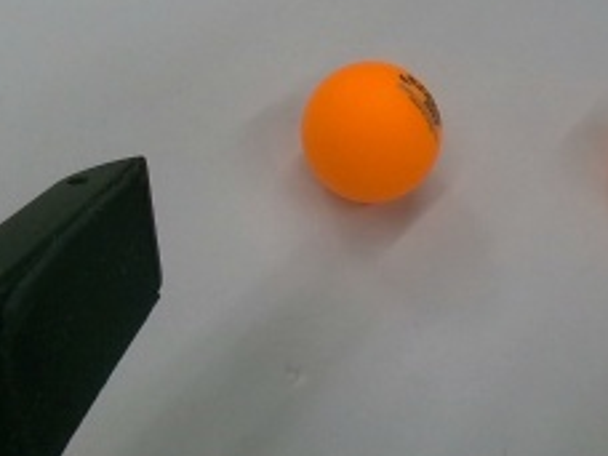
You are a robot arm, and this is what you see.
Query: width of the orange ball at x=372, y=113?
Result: 3.7cm
